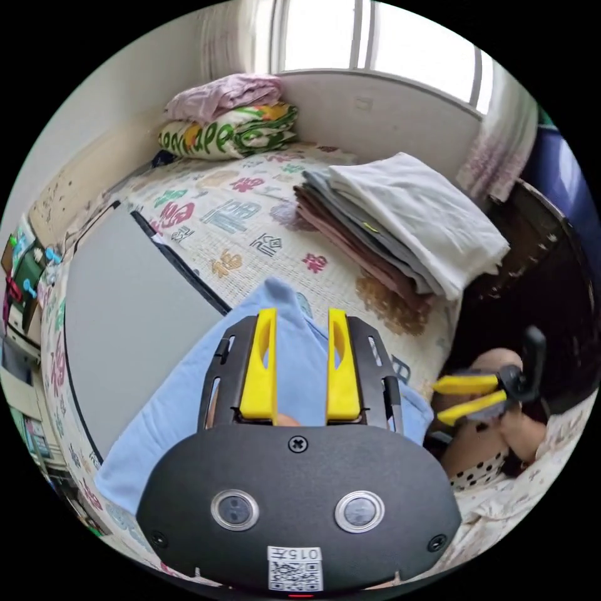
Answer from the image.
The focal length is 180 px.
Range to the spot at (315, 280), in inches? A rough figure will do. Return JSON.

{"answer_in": 17}

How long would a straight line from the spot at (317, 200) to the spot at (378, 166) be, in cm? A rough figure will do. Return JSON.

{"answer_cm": 23}

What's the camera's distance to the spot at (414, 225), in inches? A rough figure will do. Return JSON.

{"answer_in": 13}

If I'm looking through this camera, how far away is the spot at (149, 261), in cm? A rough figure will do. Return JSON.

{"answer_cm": 42}

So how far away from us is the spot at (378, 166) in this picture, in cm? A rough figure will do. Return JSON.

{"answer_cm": 40}

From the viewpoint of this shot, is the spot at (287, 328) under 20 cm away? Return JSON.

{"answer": false}

